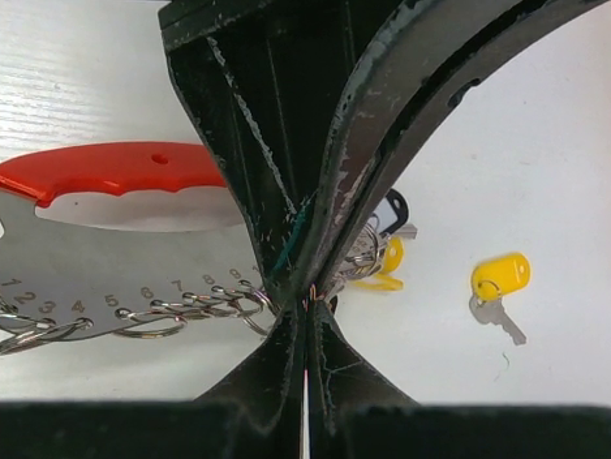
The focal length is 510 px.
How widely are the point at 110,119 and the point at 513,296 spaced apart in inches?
9.65

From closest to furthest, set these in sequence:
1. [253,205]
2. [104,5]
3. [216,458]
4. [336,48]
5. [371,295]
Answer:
[216,458] < [336,48] < [253,205] < [104,5] < [371,295]

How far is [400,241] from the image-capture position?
270 mm

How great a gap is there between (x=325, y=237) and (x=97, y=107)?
131mm

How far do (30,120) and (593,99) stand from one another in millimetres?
344

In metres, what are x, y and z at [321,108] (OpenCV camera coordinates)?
(0.003, -0.025, 0.109)

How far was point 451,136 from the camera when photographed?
0.29 m

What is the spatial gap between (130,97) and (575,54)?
0.29 metres

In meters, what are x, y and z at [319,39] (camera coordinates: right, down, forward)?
(0.003, -0.037, 0.101)

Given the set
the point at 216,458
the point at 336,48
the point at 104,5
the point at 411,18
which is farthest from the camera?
the point at 104,5

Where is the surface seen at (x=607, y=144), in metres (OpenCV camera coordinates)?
(0.214, -0.060, 0.356)

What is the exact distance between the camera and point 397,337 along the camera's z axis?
267 millimetres

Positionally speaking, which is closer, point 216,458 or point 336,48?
point 216,458

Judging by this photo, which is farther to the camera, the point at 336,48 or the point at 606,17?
the point at 606,17

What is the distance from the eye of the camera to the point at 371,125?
9.8 centimetres

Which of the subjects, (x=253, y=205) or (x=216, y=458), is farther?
(x=253, y=205)

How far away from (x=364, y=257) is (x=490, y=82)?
173 millimetres

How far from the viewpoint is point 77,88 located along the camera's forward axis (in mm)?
205

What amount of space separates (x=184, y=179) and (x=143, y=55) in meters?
0.06

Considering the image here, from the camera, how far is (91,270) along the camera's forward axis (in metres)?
0.14

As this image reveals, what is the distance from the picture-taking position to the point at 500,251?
0.30m

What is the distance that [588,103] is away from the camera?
34.8 cm

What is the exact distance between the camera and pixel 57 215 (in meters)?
0.20
